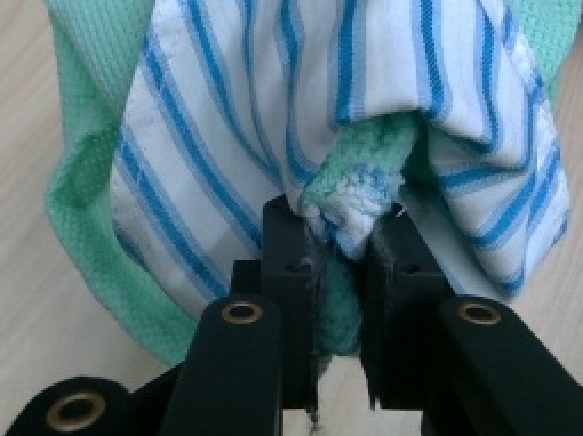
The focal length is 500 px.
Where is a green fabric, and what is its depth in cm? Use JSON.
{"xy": [99, 3], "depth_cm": 11.0}
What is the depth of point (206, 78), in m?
0.097
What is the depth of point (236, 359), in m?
0.061
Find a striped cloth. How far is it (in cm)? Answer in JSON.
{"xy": [323, 30], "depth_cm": 8.3}
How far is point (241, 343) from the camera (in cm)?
6.4
